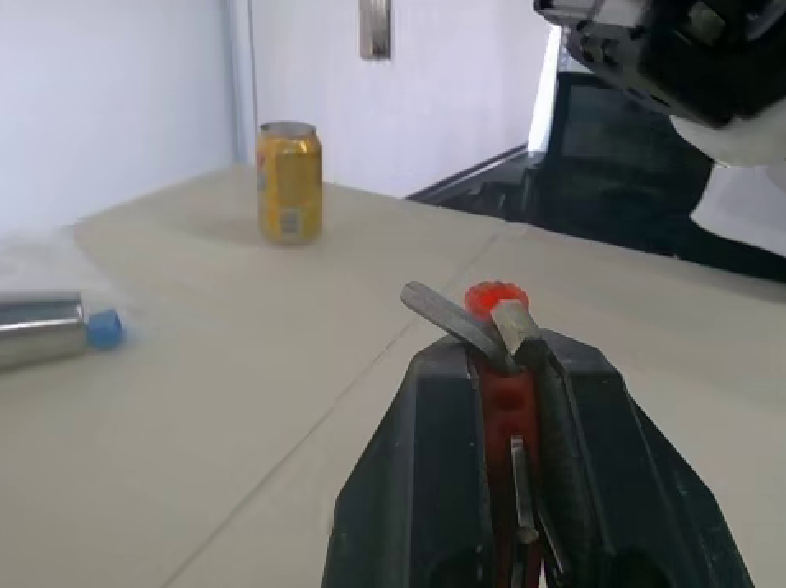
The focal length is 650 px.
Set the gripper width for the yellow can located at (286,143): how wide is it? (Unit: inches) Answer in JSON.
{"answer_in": 2.5}
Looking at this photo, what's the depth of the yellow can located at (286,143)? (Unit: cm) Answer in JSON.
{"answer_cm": 61.8}
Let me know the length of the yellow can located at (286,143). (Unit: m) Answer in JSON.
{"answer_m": 0.120}
